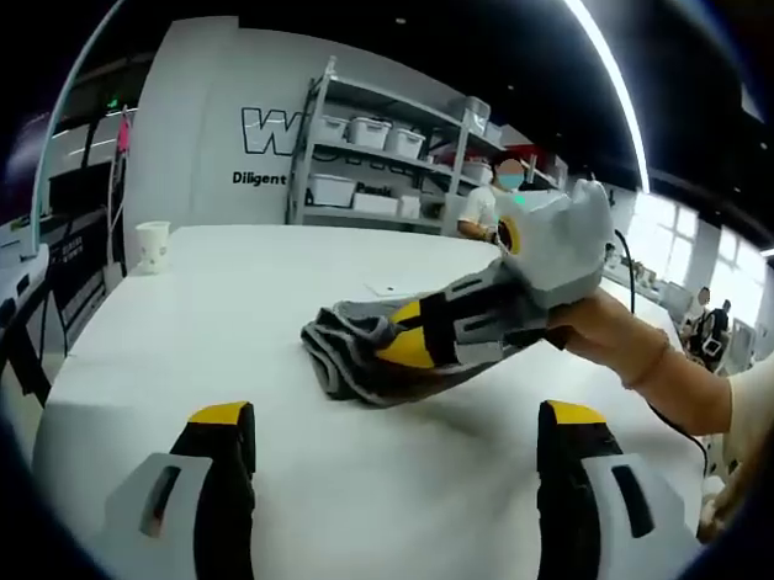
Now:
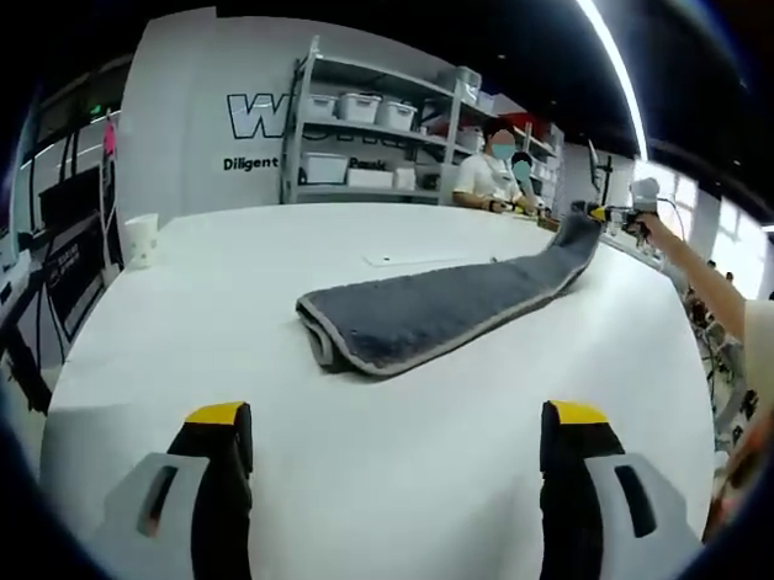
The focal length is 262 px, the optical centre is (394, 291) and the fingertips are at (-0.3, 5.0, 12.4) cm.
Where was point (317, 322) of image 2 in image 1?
[322, 349]
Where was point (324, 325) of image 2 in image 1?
[329, 353]
